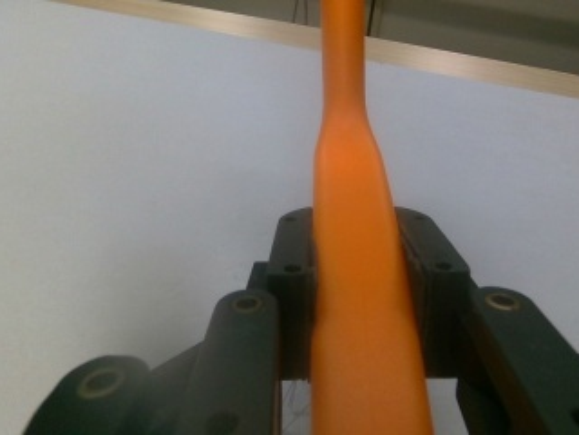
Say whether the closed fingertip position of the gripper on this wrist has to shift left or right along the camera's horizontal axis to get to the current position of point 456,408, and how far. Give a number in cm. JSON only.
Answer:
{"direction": "right", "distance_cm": 3.6}

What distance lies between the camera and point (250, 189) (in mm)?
211

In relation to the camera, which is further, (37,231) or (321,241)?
(37,231)

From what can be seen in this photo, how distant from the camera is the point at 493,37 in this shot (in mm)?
1207

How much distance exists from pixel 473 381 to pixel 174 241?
146 millimetres

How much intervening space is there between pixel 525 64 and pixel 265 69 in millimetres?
1264

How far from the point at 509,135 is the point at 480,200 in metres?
0.075

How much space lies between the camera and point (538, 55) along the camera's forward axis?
1.187 m

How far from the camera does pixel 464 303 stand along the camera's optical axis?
0.240 ft

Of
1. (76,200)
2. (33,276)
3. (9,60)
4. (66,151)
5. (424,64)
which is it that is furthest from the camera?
(424,64)

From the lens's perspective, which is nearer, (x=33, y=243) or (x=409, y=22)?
(x=33, y=243)

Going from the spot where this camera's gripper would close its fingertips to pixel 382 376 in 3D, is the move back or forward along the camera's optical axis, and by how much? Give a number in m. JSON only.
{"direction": "back", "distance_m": 0.041}

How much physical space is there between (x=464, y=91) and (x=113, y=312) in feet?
0.900

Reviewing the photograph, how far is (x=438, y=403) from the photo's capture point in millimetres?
123

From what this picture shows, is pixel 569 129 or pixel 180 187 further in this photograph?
pixel 569 129

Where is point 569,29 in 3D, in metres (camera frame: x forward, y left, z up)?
(1.110, -0.839, 0.563)

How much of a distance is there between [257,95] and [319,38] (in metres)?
0.159

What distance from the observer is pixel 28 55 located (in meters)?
0.308

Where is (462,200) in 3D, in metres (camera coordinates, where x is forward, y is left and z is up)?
(0.208, -0.094, 0.009)

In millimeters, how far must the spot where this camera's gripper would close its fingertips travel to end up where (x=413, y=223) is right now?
19

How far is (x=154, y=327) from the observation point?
156 millimetres

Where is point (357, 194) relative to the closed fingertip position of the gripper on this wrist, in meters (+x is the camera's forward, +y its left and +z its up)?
(0.001, -0.003, 0.013)

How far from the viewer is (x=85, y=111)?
25.7 cm

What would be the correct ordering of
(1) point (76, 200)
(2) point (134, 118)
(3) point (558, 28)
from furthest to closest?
(3) point (558, 28) → (2) point (134, 118) → (1) point (76, 200)

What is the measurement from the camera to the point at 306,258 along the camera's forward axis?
85 millimetres

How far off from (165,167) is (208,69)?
4.52 inches

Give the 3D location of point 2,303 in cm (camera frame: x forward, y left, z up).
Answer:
(16.2, 11.2, -3.4)
